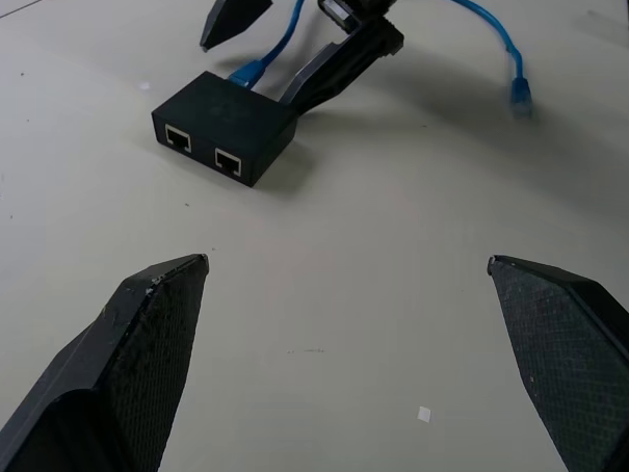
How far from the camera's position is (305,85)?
21.7cm

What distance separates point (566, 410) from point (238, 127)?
0.174m

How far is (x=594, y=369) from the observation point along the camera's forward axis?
6.5 cm

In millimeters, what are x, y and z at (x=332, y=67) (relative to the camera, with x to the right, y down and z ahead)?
(9, -90, 218)

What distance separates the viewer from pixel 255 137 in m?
0.198

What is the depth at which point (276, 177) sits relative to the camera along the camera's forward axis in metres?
0.212

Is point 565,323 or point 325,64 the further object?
point 325,64

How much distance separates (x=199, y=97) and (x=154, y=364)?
169mm

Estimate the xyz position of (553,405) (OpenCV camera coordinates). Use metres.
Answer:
(0.044, 0.032, 0.075)

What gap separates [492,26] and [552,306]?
1.141 feet

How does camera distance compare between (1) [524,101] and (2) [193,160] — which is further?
(1) [524,101]

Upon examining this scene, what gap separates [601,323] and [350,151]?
17.8cm

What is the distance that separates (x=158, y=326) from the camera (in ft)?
0.235

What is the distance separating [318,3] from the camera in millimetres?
224

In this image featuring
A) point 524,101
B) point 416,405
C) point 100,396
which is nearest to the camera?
point 100,396

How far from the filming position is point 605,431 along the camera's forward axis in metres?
0.062

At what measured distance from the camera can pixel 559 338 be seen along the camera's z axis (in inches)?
2.93

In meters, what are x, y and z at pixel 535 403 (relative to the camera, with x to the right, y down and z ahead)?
(0.044, 0.034, 0.082)

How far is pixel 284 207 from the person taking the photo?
20.1cm

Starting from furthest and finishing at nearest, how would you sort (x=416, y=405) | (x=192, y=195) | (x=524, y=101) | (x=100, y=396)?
1. (x=524, y=101)
2. (x=192, y=195)
3. (x=416, y=405)
4. (x=100, y=396)

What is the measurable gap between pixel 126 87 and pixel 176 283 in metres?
0.191

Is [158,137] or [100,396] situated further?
[158,137]

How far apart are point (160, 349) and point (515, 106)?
0.952ft
